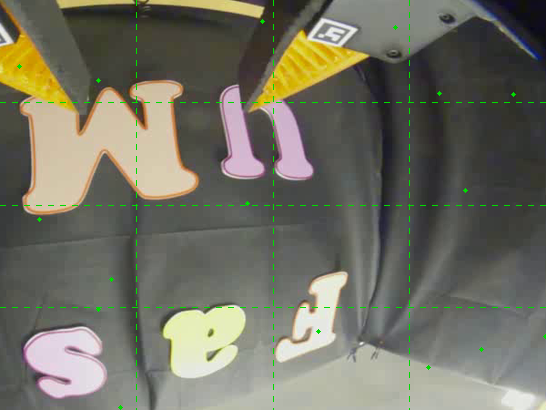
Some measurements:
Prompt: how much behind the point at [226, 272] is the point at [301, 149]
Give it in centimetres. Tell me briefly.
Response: About 13.4 cm.

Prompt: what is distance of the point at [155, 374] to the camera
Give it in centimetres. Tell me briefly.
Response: Close to 61.1 cm.

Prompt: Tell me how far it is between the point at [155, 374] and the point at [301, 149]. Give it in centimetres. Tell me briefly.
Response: Estimated: 80.2 cm.

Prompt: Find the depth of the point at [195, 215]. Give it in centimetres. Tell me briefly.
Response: Somewhere near 64.9 cm.

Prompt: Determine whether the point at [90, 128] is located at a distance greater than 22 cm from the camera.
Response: Yes

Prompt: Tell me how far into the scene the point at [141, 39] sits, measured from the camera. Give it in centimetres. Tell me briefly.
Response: It's roughly 58.0 cm from the lens.

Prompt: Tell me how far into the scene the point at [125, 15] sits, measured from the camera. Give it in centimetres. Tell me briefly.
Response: The point at [125, 15] sits about 55.8 cm away.

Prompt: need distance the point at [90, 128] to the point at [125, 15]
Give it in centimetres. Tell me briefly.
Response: approx 39.5 cm

